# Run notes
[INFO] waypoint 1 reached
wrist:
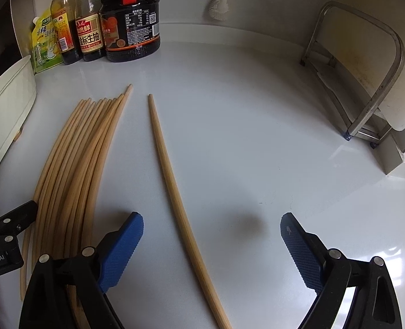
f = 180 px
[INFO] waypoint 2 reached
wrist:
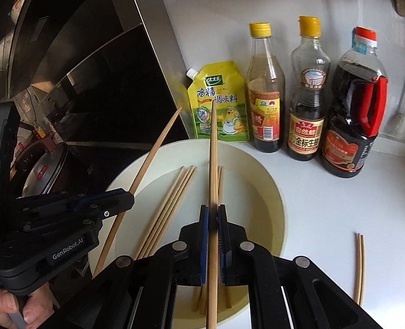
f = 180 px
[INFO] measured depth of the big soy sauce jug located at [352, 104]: 18 centimetres
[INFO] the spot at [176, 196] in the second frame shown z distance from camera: 30 centimetres
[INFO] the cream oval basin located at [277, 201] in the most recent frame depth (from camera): 20 centimetres
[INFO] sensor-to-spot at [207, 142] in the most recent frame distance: 29 centimetres
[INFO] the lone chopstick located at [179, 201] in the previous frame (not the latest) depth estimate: 13 centimetres
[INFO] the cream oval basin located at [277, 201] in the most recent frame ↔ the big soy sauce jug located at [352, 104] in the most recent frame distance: 18 centimetres
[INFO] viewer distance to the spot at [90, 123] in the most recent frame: 51 centimetres
